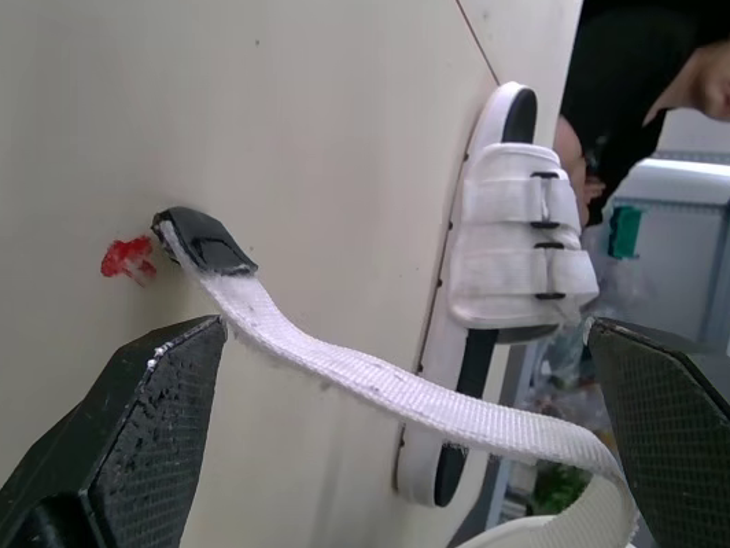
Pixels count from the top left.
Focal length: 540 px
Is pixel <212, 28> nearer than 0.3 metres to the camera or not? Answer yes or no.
yes
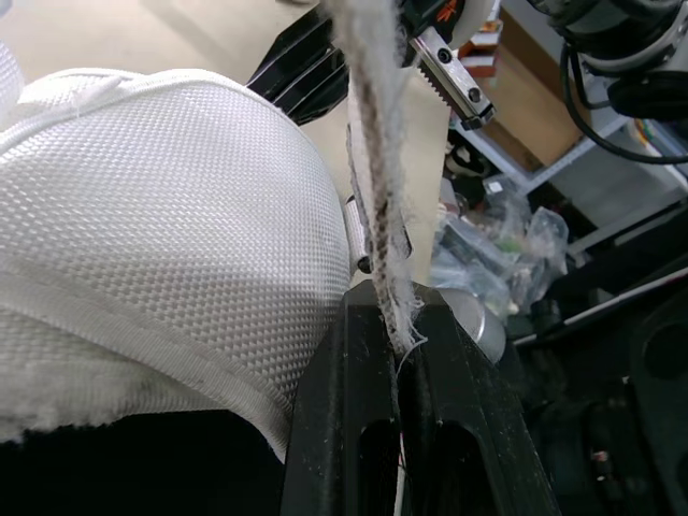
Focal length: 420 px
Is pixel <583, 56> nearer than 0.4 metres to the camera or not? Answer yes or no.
yes
